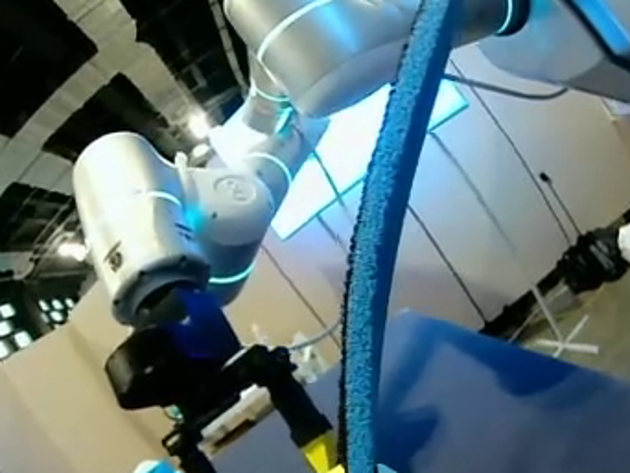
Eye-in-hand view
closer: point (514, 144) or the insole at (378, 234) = the insole at (378, 234)
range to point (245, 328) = 2.35 meters
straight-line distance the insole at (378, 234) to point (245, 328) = 2.39 meters
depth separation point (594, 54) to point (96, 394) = 1.99 meters
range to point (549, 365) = 0.39 meters
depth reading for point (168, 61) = 4.18 meters
